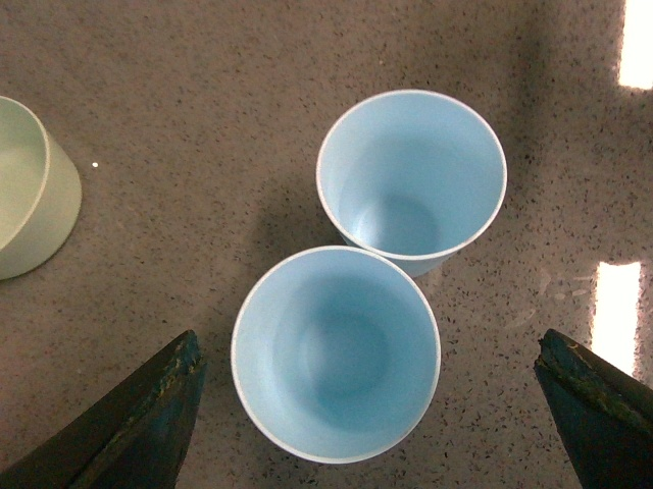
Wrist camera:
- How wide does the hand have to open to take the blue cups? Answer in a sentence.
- In reality, the blue cups are 0.073 metres wide.
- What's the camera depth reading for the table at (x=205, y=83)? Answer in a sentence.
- Measured from the camera, the table is 0.288 metres away.
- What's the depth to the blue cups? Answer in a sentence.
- The camera sees the blue cups at a depth of 0.225 metres.
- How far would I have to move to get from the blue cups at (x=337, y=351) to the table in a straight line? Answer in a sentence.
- A string stretched from the blue cups to the table would measure 0.208 metres.
